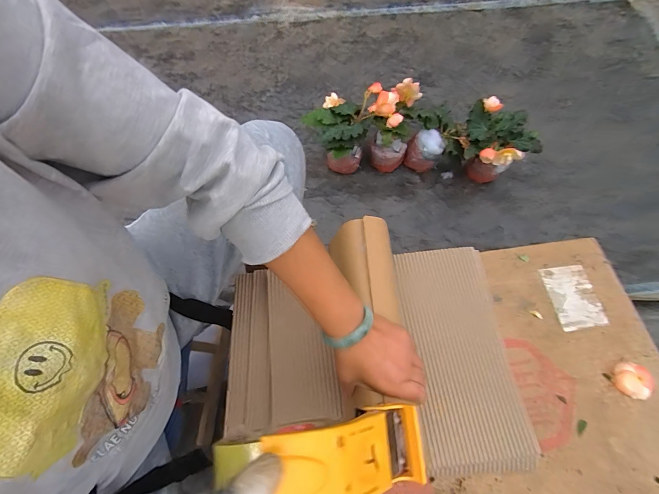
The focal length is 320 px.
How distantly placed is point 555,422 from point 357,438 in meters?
0.349

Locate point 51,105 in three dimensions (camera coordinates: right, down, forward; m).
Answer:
(-0.138, -0.070, 0.158)

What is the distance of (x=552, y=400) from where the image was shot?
44.2 centimetres

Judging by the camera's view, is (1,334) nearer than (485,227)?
Yes

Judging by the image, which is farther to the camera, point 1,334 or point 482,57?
point 482,57

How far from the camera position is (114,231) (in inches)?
9.99

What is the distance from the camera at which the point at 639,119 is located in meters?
0.963

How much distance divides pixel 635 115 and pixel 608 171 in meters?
0.264

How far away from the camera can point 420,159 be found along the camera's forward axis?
880 mm

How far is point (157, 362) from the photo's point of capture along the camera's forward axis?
306mm

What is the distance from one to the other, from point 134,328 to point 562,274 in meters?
0.598

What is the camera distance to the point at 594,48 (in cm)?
112.2

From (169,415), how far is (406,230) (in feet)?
2.156

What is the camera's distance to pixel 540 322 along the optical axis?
1.599ft

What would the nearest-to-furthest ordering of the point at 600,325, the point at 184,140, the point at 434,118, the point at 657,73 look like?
the point at 184,140 → the point at 600,325 → the point at 434,118 → the point at 657,73

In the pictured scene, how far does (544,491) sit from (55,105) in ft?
1.972

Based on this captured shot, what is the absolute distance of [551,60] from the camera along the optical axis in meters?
1.105

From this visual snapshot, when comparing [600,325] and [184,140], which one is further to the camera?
[600,325]

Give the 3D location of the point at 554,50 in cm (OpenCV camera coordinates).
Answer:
(80.3, -70.1, 113.8)

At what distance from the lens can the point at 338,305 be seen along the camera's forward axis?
12.22 inches

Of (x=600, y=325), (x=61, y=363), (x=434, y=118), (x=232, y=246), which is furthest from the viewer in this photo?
(x=434, y=118)

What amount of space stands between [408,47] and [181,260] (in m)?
1.205

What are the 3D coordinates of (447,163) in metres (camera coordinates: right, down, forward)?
(0.331, -0.234, 0.890)
